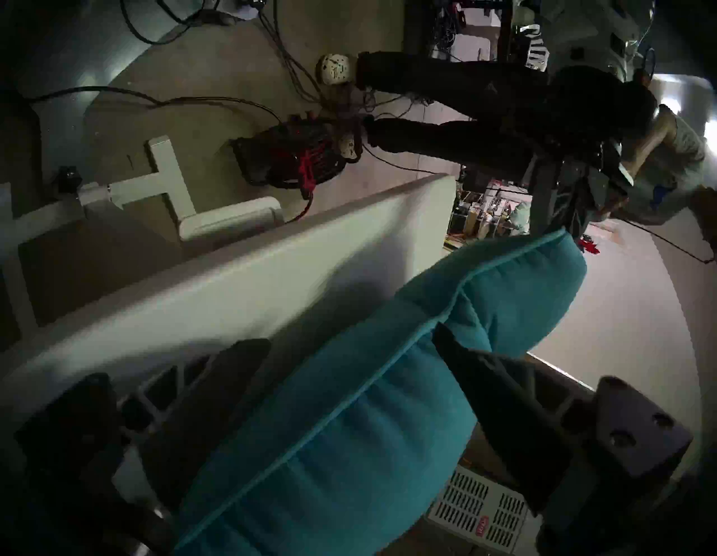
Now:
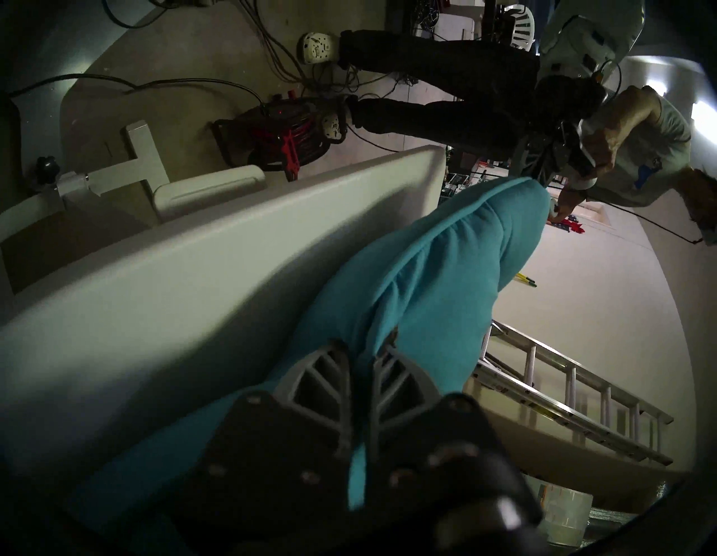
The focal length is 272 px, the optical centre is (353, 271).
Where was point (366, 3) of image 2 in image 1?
[384, 24]
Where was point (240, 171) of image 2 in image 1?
[256, 203]
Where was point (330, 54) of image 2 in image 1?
[348, 75]
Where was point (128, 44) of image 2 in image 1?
[151, 60]
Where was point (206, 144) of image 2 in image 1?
[226, 160]
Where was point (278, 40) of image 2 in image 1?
[298, 61]
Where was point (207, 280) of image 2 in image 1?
[223, 312]
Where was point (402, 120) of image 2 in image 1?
[417, 141]
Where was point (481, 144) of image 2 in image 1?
[497, 166]
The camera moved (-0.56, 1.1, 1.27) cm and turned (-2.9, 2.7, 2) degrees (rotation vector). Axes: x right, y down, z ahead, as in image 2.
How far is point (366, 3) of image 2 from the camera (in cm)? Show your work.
Match in image 1: (384, 24)
Lens distortion: too large to triangulate
Estimated depth: about 117.4 cm
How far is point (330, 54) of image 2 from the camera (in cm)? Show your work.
Match in image 1: (348, 75)
Lens distortion: too large to triangulate
Estimated depth: about 104.4 cm
